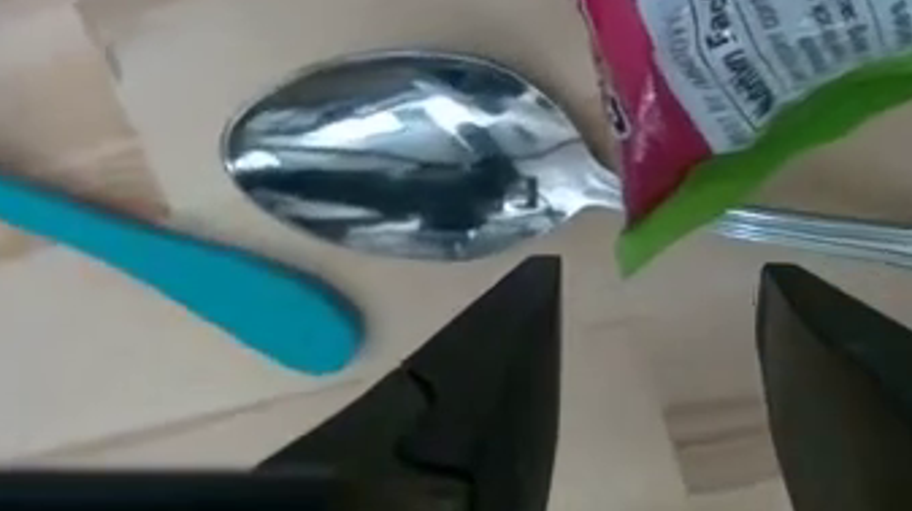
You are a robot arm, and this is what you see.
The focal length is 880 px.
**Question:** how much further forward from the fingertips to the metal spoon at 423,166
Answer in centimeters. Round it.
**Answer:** Roughly 4 centimeters ahead of the tips.

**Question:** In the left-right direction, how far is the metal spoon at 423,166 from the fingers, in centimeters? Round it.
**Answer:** I'd say 4 centimeters left.

